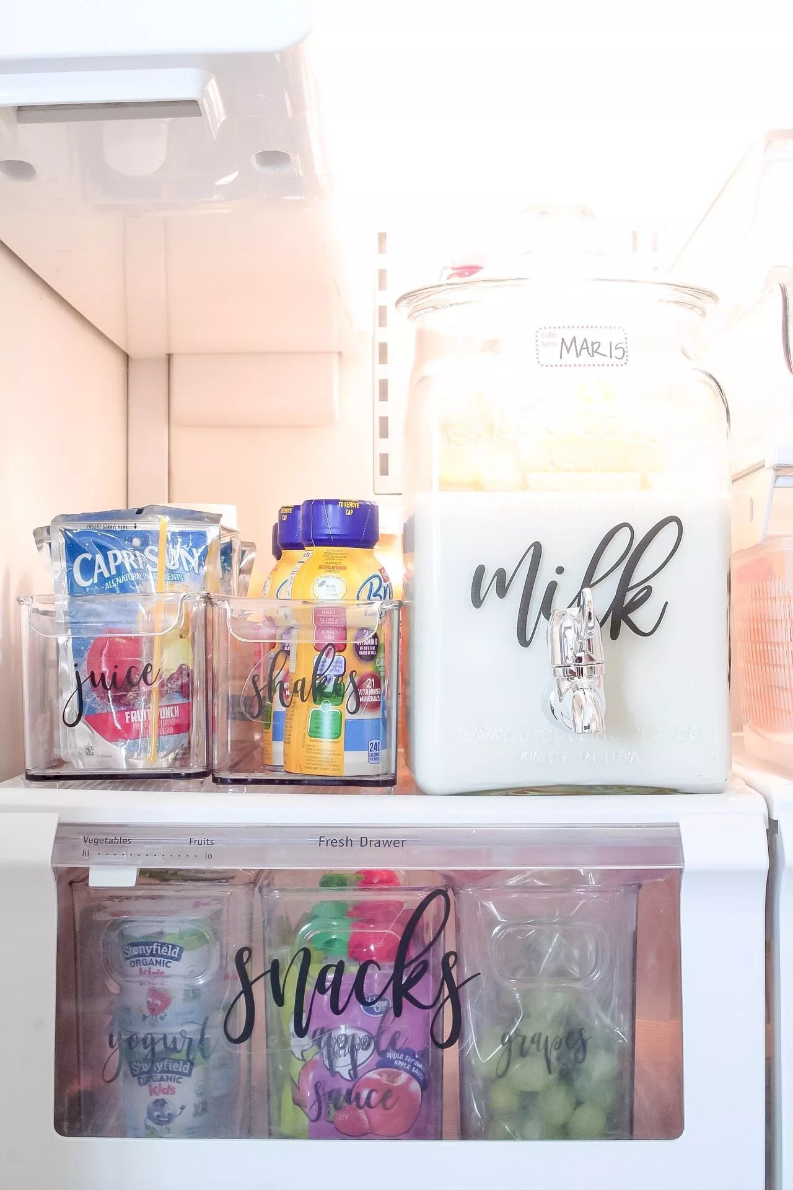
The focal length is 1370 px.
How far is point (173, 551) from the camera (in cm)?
78.3
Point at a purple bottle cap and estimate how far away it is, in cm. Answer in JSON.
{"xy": [340, 522], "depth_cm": 77.2}
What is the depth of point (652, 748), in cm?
73.7
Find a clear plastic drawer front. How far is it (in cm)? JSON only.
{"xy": [367, 983], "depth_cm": 72.7}
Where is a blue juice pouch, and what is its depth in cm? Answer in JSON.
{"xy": [132, 633], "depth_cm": 75.6}
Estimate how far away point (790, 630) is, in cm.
77.9
